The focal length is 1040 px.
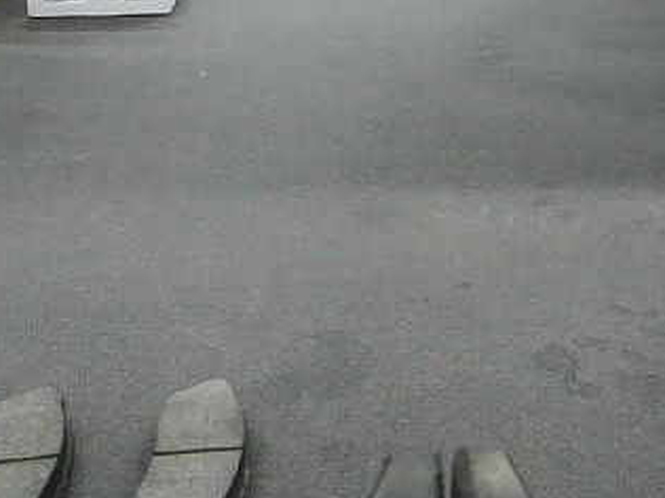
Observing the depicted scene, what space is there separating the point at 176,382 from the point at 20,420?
68 mm

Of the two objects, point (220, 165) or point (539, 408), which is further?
point (220, 165)

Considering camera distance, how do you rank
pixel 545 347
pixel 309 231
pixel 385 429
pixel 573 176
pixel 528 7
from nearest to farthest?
pixel 385 429, pixel 545 347, pixel 309 231, pixel 573 176, pixel 528 7

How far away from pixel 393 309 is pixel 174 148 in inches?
11.20

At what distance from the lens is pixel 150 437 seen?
43.1 centimetres

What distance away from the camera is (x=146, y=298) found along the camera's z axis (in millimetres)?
543

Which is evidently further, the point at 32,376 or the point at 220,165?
the point at 220,165

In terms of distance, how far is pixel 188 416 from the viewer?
16.51 inches

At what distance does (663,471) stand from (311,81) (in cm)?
56.7

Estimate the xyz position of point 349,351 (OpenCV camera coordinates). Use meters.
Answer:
(0.008, 0.047, 0.485)

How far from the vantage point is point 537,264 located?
0.557m

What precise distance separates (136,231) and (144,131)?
0.181m

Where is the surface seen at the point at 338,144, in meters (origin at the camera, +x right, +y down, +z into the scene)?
(0.005, -0.074, 0.746)

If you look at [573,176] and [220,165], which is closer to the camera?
[573,176]

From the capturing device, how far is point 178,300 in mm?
539

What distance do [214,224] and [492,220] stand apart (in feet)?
0.536

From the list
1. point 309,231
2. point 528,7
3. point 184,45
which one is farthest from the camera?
point 528,7

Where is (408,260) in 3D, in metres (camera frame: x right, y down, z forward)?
(0.041, 0.006, 0.570)

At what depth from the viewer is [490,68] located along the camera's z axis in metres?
0.906

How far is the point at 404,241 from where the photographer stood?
1.943 ft

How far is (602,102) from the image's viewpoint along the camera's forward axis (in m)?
0.810

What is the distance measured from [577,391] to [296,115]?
1.383 ft

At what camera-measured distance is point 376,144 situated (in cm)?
74.3
